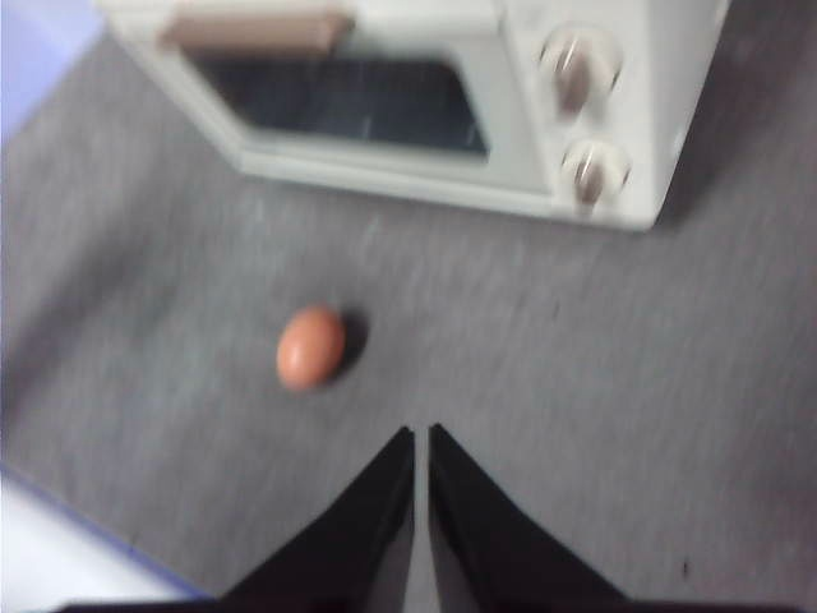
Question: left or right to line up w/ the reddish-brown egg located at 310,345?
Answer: To bring the tool in line with the reddish-brown egg located at 310,345, nudge it left.

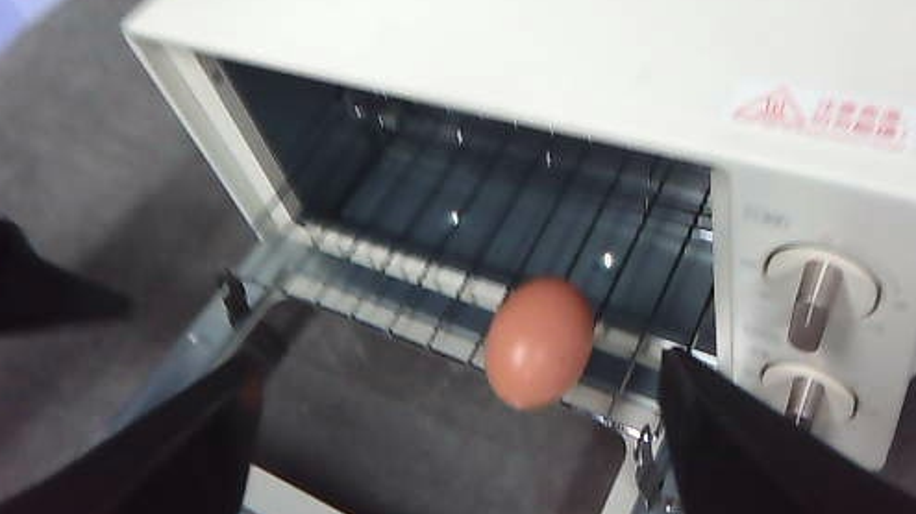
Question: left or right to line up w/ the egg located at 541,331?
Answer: To bring the tool in line with the egg located at 541,331, nudge it right.

